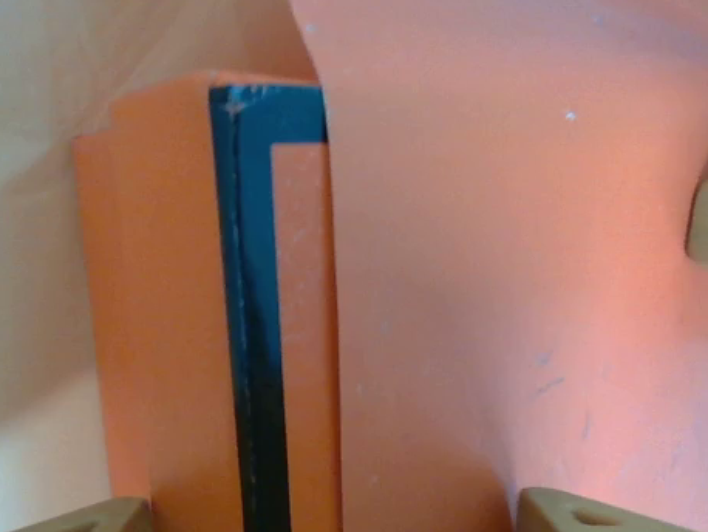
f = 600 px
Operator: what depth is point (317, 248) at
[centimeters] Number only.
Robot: 6.8
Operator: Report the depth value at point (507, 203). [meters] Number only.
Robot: 0.085
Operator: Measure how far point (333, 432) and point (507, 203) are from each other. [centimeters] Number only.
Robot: 3.9
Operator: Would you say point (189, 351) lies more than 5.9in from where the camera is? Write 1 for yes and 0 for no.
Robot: 0
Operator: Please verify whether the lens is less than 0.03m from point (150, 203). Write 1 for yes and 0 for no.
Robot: 0
